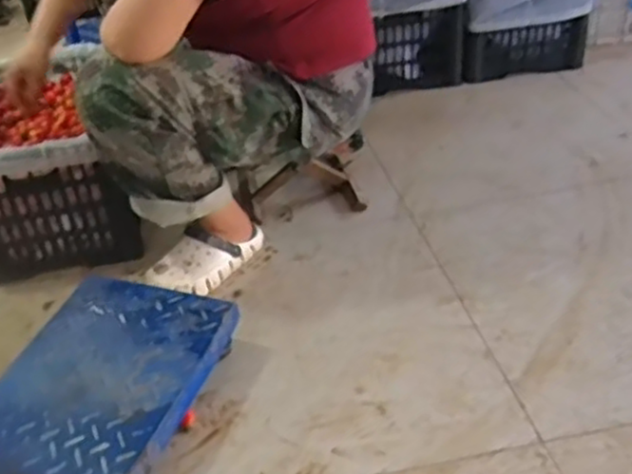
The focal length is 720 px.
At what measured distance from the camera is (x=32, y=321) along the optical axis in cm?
130.7

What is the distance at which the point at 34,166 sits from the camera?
4.231ft

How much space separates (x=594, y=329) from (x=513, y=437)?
264 mm

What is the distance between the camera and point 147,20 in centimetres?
108.0

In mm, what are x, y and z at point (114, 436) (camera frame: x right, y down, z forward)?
(-278, 275, 979)

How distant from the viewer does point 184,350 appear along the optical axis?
110.9 centimetres

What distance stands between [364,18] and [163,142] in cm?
43.0

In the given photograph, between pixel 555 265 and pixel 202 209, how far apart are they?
645 mm

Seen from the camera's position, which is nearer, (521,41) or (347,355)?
(347,355)

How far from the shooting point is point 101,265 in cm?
144.6

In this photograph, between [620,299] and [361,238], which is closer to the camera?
[620,299]

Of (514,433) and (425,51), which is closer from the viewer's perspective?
(514,433)

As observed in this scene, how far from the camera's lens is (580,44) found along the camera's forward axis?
79.63 inches

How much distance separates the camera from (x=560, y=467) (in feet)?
3.31

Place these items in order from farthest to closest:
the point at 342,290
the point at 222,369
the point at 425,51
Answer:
1. the point at 425,51
2. the point at 342,290
3. the point at 222,369

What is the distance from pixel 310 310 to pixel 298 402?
0.21 metres

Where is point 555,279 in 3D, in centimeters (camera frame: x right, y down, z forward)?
(42.4, 7.6, 130.8)

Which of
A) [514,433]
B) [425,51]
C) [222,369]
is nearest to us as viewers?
[514,433]

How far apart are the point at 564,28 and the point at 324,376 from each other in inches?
50.89

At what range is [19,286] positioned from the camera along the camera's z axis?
1368 millimetres

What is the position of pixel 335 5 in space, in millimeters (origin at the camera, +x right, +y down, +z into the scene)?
(31, -391, 1226)

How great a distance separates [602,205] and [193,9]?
0.93m

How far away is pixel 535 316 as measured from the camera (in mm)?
1261
